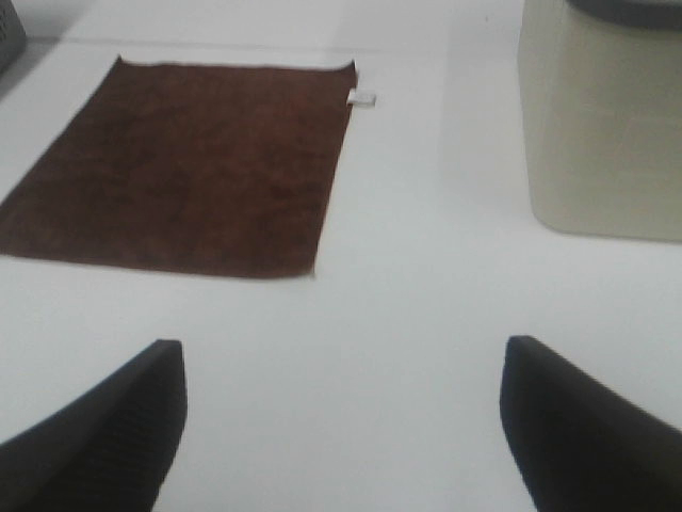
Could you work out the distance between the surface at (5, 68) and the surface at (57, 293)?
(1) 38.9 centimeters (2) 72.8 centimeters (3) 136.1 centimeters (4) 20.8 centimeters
1
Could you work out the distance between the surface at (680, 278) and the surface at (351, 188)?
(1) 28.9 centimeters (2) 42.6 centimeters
1
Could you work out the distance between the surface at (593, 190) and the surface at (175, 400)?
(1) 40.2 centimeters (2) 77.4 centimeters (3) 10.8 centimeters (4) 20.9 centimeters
1
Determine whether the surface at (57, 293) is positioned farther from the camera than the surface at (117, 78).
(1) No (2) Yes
1
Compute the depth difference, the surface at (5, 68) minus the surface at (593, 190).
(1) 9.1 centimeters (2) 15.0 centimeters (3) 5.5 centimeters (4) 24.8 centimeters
4
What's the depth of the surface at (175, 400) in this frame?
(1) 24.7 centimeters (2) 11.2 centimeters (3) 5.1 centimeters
2
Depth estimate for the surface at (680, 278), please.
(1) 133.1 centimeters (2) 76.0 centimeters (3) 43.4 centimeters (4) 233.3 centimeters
3
